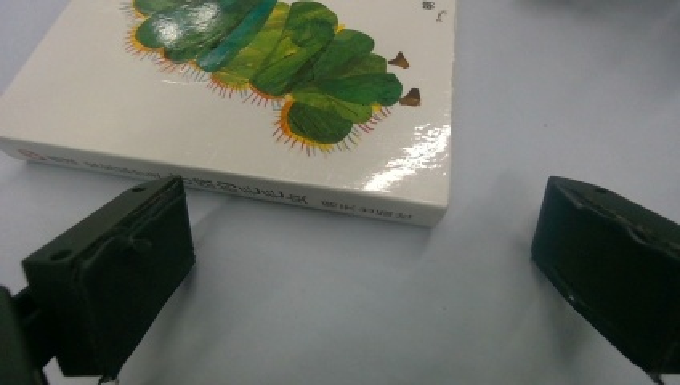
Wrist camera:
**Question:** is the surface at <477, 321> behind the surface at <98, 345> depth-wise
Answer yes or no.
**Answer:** yes

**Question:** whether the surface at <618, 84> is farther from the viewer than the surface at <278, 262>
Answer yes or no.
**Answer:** yes

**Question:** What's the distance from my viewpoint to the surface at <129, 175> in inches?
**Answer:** 4 in

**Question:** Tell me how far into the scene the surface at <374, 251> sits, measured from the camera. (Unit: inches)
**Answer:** 4 in

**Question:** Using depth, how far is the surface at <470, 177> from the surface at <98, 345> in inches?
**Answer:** 4 in

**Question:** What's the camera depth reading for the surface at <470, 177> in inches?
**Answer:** 4 in

